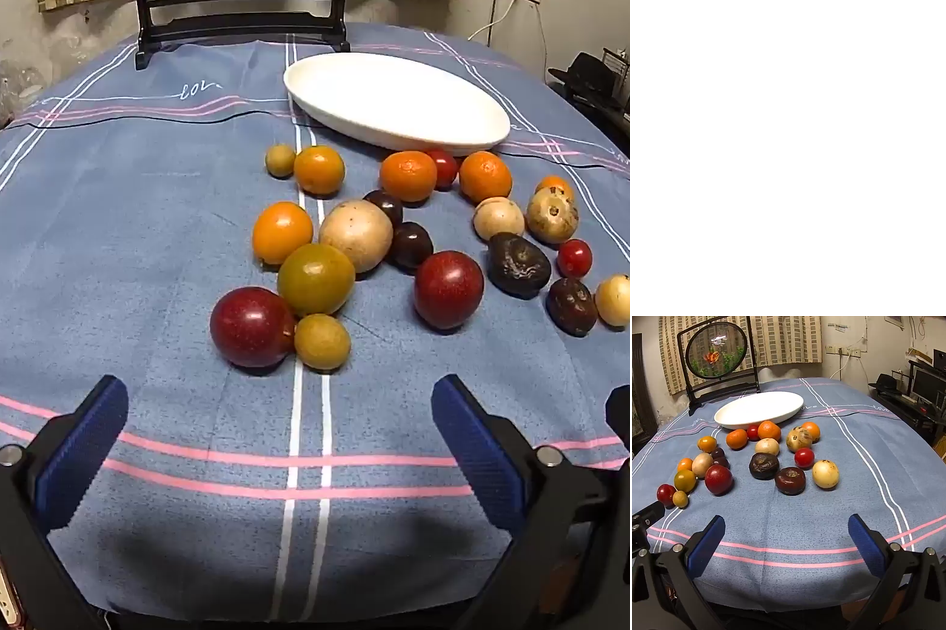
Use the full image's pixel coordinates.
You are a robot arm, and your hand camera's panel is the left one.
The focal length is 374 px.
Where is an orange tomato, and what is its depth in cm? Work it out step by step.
Position in the image: (282, 233)
Opposite edges: (253, 250), (307, 211)
Size in pixels = sqrt((307 - 253)^2 + (250 - 211)^2) = 67 px
Real size ≈ 3.9 cm
Distance from the camera = focal length * real size / size in pixels = 374 * 3.9 / 67 = 21.8 cm
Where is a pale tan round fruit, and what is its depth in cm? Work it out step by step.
Position in the image: (355, 236)
Opposite edges: (332, 210), (385, 256)
Size in pixels = sqrt((385 - 332)^2 + (256 - 210)^2) = 70 px
Real size ≈ 4.1 cm
Distance from the camera = focal length * real size / size in pixels = 374 * 4.1 / 70 = 21.9 cm
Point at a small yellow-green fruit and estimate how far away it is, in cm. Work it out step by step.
Position in the image: (322, 341)
Opposite edges: (294, 343), (351, 343)
Size in pixels = 351 - 294 = 57 px
Real size ≈ 2.7 cm
Distance from the camera = focal length * real size / size in pixels = 374 * 2.7 / 57 = 17.7 cm
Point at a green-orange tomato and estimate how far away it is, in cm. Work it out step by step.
Position in the image: (316, 279)
Opposite edges: (291, 254), (342, 305)
Size in pixels = sqrt((342 - 291)^2 + (305 - 254)^2) = 72 px
Real size ≈ 3.8 cm
Distance from the camera = focal length * real size / size in pixels = 374 * 3.8 / 72 = 19.7 cm
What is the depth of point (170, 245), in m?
0.237
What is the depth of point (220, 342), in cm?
16.6
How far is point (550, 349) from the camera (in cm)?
17.6
